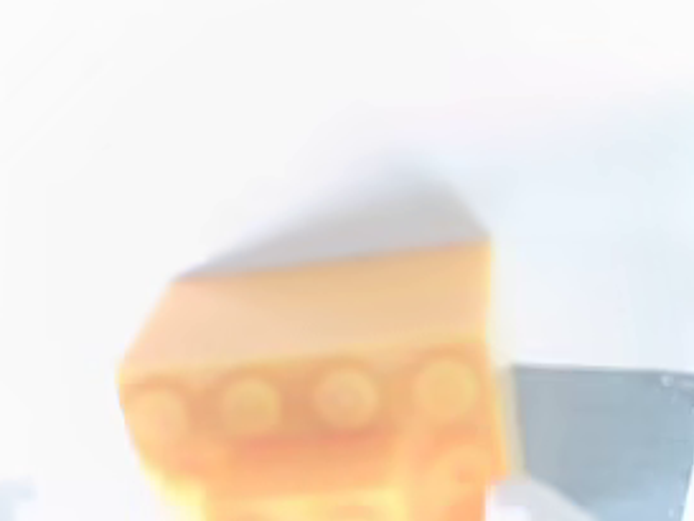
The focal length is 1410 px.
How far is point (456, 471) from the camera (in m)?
0.112
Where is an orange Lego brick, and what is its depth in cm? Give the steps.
Pixel: (313, 405)
Endpoints: (151, 477), (508, 442)
Apparent span = sqrt((508 - 151)**2 + (477 - 442)**2) = 359 px
Physical span ~ 2.9 cm
Depth = focal length * physical span / apparent span = 1410 * 2.9 / 359 = 11.4 cm
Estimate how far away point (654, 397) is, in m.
0.135
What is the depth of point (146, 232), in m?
0.133
